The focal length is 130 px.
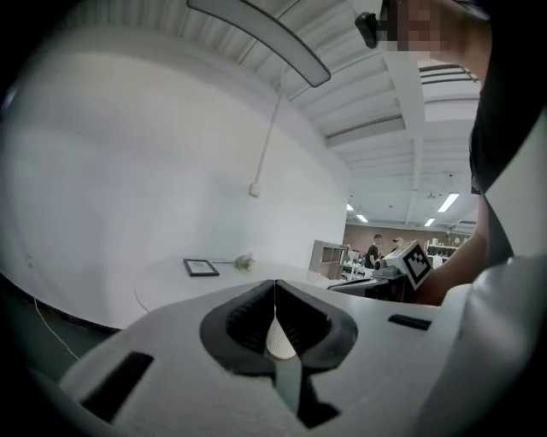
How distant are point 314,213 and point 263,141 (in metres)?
1.058

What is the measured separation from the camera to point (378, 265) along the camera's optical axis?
22.0cm

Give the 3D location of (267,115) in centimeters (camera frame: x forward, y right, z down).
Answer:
(110.6, -6.1, -102.7)

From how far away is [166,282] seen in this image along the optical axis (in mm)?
403

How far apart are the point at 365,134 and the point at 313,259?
5.951ft

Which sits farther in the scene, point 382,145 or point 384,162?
point 384,162

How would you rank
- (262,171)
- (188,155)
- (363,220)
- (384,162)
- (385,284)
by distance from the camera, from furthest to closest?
1. (363,220)
2. (384,162)
3. (262,171)
4. (188,155)
5. (385,284)

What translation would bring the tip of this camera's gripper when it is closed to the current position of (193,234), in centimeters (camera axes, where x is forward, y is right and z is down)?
(66.6, -54.4, 6.3)

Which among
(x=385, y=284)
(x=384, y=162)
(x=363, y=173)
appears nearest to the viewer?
(x=385, y=284)

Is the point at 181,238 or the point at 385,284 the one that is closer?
the point at 385,284

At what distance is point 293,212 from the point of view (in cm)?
137.3

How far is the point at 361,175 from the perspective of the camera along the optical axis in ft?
8.367

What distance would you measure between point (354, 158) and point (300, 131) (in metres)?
1.351

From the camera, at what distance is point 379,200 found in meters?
3.466

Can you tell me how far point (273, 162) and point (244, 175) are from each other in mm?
339

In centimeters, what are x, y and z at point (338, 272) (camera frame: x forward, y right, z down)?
(193.8, 107.6, 94.1)

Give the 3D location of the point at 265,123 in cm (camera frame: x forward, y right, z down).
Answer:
(109.3, -8.4, -91.5)

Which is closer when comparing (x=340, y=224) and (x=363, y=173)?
(x=340, y=224)

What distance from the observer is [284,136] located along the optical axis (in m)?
1.248

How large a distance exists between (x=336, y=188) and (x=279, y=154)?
1.286 metres

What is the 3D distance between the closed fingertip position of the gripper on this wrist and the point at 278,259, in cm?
120.5

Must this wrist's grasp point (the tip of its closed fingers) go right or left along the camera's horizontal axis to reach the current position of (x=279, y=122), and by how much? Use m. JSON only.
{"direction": "right", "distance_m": 0.056}

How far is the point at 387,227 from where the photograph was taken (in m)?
4.216

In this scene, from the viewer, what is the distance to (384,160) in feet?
5.914

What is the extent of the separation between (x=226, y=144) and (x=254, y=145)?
0.257 m

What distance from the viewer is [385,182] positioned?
7.931 ft

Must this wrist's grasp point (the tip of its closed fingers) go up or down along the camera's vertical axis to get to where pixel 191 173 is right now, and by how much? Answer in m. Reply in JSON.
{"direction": "up", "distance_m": 0.343}
